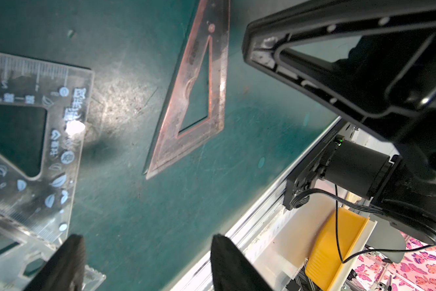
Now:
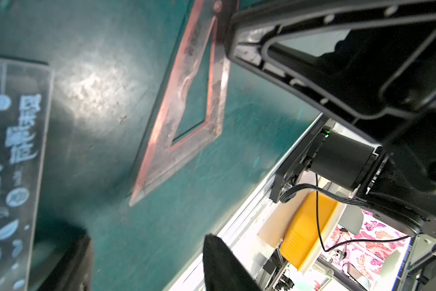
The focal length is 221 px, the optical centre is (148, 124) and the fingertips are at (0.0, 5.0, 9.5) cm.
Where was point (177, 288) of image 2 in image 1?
[188, 279]
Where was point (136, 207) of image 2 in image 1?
[149, 185]
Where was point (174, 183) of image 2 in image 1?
[181, 169]
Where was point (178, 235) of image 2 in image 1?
[186, 221]
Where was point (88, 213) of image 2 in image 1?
[112, 182]
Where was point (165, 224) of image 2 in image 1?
[174, 207]
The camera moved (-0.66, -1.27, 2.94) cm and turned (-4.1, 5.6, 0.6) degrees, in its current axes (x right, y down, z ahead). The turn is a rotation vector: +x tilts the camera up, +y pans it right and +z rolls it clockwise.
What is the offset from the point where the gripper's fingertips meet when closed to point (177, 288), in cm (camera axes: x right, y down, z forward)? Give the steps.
In image 1: (188, 279)
Lens distortion: small
With the camera's turn undone = (188, 279) rotated by (4.1, -5.6, -0.6) degrees = (166, 254)
Disparity in y = 254 - 288 = -34 px
Pixels from centre = 254 - 124 = 130 px
Depth = (focal length * move down - pixels from centre * move ahead) / disparity = (221 * (-1.27) - 130 * 2.94) / (-34) = (-280.67 - 382.2) / (-34) = -662.87 / (-34) = 19.5 cm
Right of the camera: about 2.5 cm
Down from the camera: about 13.6 cm
From the fingertips = (right, down, depth) - fingertips = (2.5, 13.6, 19.5) - (0.0, 5.0, 9.5) = (2.5, 8.6, 10.0) cm
Between the fingers? no
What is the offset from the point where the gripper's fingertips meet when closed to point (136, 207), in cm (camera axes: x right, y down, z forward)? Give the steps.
In image 1: (149, 185)
Lens distortion: small
With the camera's turn undone = (149, 185) rotated by (4.1, -5.6, -0.6) degrees = (128, 169)
Disparity in y = 169 - 207 = -38 px
Pixels from centre = 169 - 124 = 45 px
Depth = (focal length * move down - pixels from centre * move ahead) / disparity = (221 * (-1.27) - 45 * 2.94) / (-38) = (-280.67 - 132.3) / (-38) = -412.97 / (-38) = 10.9 cm
Right of the camera: about -0.6 cm
Down from the camera: about 3.8 cm
From the fingertips = (right, down, depth) - fingertips = (-0.6, 3.8, 10.9) - (0.0, 5.0, 9.5) = (-0.6, -1.2, 1.4) cm
Between the fingers? no
